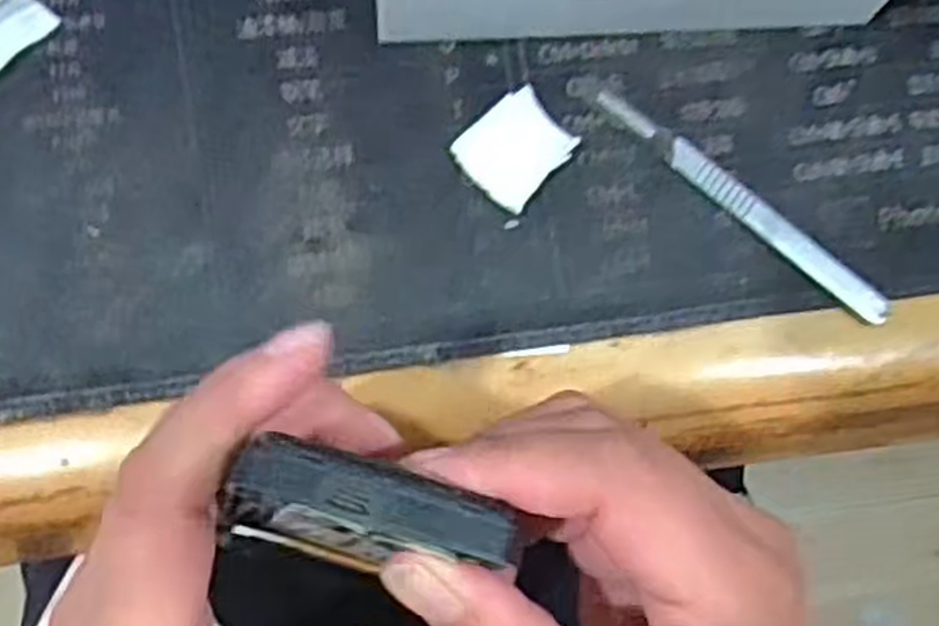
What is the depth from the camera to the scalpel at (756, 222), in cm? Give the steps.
Opposite edges: (600, 91), (887, 321)
Real size across the view ≈ 12.6 cm
Size in the image = √((887 - 600)² + (321 - 91)²) = 368 px
Focal length ≈ 960 px
Depth = focal length · real size / size in the image = 960 · 12.6 / 368 = 32.9 cm
